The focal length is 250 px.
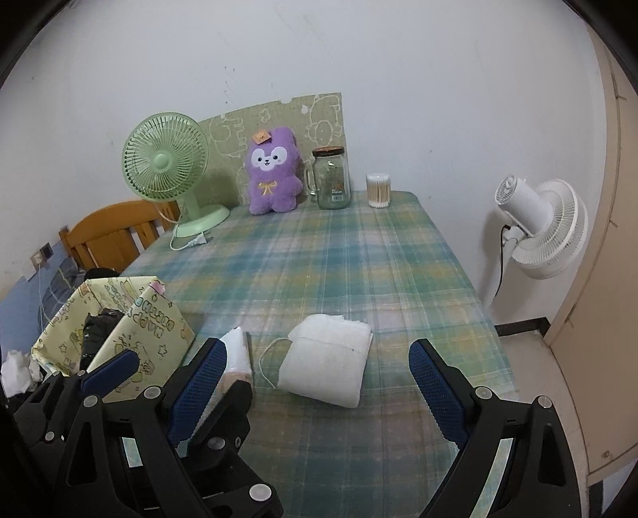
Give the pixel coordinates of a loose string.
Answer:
(275,340)

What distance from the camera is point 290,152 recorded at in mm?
541

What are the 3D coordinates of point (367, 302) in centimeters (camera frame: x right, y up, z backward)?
(6.2, -3.5, -29.8)

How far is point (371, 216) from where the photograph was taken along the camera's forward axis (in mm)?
504

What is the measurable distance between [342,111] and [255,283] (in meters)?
0.478

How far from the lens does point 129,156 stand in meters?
0.387

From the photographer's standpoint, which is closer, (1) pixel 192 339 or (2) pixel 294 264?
(1) pixel 192 339

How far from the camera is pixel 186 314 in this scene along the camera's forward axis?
1.054ft

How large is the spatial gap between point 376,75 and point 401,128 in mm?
158

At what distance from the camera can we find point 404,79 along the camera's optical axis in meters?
0.442

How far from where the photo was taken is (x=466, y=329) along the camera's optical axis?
0.235 metres

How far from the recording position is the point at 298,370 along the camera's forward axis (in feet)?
0.651

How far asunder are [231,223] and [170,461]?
0.600m

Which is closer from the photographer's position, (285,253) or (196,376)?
(196,376)

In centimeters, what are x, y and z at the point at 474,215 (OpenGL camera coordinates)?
(48.5, 18.2, -63.1)

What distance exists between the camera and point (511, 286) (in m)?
0.771

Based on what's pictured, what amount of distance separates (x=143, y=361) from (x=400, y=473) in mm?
251

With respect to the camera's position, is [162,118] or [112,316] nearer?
[112,316]
